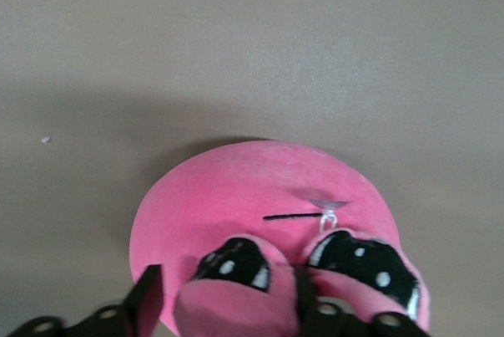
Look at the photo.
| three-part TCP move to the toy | right by 0.4 inches, then up by 1.4 inches, then forward by 0.1 inches |
